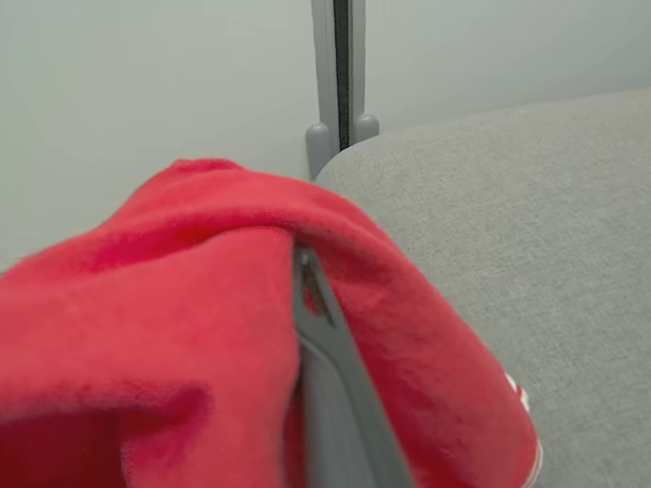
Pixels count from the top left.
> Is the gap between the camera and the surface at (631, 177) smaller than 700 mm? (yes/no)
yes
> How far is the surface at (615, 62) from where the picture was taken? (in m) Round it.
0.79
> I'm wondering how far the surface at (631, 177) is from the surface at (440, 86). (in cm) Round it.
45
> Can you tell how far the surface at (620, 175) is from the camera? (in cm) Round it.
35
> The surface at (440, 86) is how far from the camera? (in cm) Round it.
74
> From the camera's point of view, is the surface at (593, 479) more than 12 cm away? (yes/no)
yes
